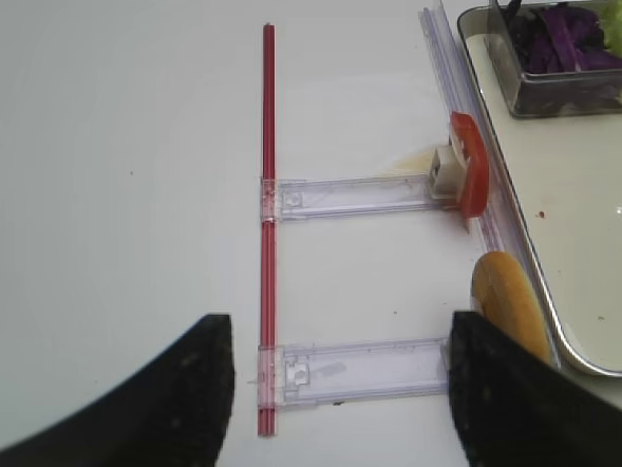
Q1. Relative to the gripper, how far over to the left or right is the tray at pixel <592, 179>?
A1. right 20 centimetres

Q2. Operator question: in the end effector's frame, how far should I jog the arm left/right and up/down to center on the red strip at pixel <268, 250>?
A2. left 5 centimetres, down 9 centimetres

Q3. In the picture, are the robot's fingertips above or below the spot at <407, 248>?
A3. below

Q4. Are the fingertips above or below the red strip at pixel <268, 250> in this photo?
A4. below

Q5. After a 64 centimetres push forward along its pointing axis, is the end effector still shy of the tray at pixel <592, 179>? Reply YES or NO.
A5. NO

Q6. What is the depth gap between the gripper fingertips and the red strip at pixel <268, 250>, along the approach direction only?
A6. ~25 centimetres

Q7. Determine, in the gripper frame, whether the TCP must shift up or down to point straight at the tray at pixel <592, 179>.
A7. down

